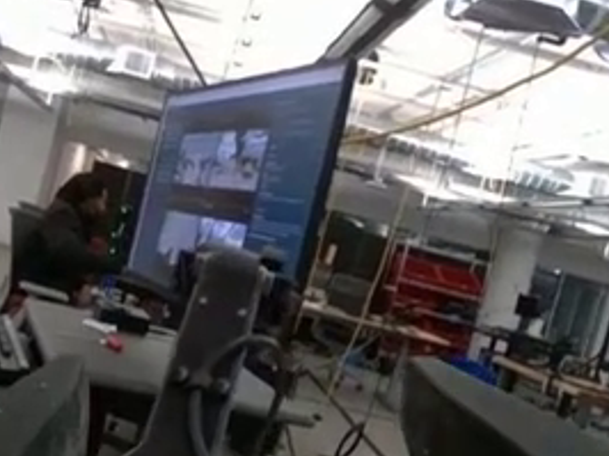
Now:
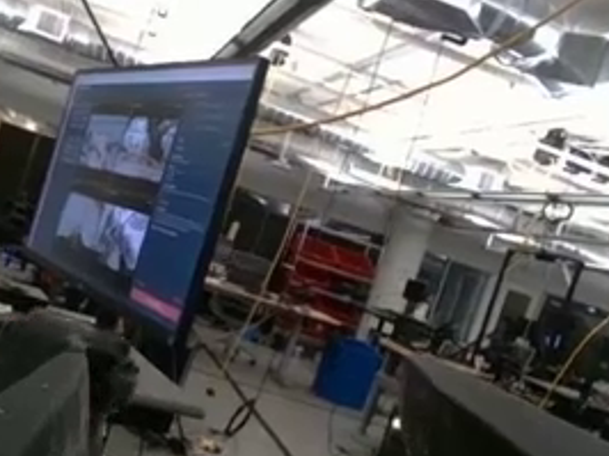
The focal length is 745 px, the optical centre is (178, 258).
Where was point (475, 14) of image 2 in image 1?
[572, 12]
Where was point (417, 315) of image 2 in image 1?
[532, 331]
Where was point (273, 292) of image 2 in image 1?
[376, 314]
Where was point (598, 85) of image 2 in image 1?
out of view
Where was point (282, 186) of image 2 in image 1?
[379, 207]
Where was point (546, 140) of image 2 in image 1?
out of view
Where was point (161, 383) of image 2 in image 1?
[267, 393]
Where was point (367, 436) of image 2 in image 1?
out of view
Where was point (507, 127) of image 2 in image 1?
out of view
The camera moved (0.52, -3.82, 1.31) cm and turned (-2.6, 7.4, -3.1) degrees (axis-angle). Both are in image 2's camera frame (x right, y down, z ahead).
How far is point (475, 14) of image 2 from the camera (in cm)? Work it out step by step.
Match in image 1: (572, 12)
Lens distortion: small
Without the rotation = (572, 12) rotated by (2.6, -7.4, 3.1) degrees = (474, 8)
Parallax in y = 8 − 14 = -6 px, too small to triangulate
Depth ≈ 375.0 cm
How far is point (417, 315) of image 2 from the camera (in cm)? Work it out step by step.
Match in image 1: (532, 331)
Lens distortion: small
Without the rotation = (532, 331) rotated by (2.6, -7.4, 3.1) degrees = (416, 310)
Parallax in y = 310 − 315 = -5 px, too small to triangulate
Depth ≈ 576.0 cm
